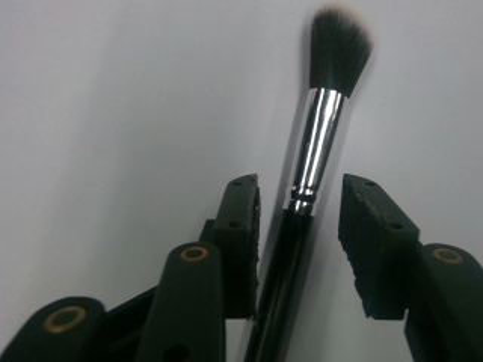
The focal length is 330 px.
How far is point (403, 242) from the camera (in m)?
0.070
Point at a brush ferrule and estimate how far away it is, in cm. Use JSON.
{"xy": [326, 98], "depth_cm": 12.5}
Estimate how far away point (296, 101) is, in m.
0.133
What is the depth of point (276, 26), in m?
0.136
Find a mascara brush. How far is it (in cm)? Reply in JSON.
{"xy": [341, 42], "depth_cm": 12.6}
